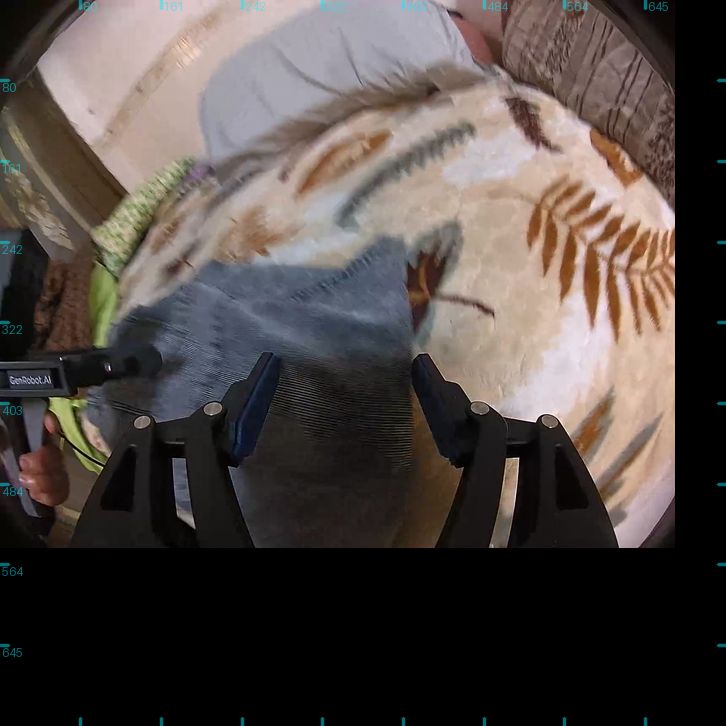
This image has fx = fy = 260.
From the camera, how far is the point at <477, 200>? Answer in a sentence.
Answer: I'd estimate 179 millimeters.
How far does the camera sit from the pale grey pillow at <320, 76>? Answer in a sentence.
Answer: It's roughly 362 millimeters from the lens.
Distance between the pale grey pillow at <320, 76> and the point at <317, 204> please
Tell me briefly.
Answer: Somewhere around 308 millimeters.
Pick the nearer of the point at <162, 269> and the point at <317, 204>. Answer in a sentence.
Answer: It looks like the point at <317, 204> is nearer.
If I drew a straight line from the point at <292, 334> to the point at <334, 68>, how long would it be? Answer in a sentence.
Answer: I get 483 millimeters.
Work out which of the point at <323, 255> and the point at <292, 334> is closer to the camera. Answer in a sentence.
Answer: That's the point at <292, 334>.
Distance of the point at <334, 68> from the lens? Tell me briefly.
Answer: 351 millimeters from the camera.
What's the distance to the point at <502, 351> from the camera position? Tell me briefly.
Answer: 111 millimeters.
